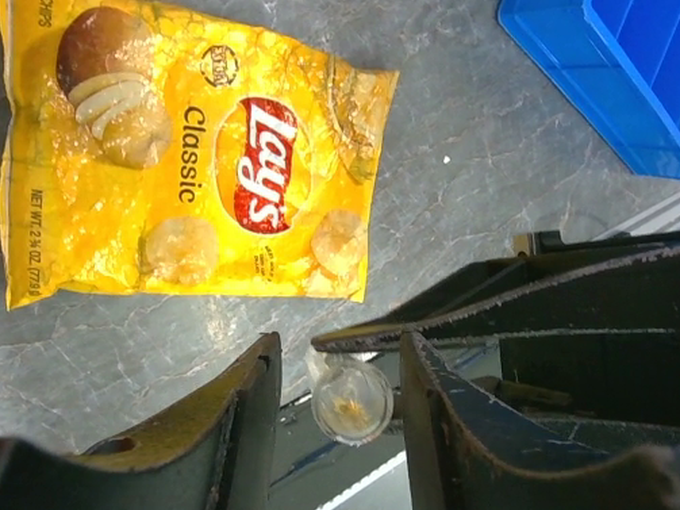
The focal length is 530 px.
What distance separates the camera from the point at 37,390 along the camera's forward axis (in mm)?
307

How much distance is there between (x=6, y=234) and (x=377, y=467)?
37.6 centimetres

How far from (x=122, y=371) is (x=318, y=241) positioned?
0.153 m

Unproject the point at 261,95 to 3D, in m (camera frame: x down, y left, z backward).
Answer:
(-0.099, 0.049, -0.333)

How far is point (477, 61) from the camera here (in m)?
0.449

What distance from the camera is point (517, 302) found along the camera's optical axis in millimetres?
151

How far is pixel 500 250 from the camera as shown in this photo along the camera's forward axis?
531 millimetres

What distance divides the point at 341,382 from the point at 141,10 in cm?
22.9

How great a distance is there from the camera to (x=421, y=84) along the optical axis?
1.376 ft

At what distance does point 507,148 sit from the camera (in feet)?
1.634

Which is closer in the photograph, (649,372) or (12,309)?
(649,372)

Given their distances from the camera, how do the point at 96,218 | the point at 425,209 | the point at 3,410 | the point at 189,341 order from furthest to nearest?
the point at 425,209, the point at 189,341, the point at 3,410, the point at 96,218

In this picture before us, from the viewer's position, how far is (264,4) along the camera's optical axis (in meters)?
0.331

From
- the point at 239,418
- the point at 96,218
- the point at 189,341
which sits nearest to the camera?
the point at 239,418

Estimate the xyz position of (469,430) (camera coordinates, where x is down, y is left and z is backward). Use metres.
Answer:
(0.025, -0.019, -0.075)

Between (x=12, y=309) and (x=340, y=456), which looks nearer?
(x=12, y=309)

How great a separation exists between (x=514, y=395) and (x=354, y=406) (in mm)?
70

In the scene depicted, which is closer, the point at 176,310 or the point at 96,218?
the point at 96,218

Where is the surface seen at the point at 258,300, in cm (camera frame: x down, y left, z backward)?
(3.3, 5.8, -38.1)

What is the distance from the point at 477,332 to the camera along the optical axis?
156mm

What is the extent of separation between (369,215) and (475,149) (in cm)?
12.7

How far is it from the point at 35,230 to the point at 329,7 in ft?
0.756

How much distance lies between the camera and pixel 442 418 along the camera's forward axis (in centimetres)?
8.5
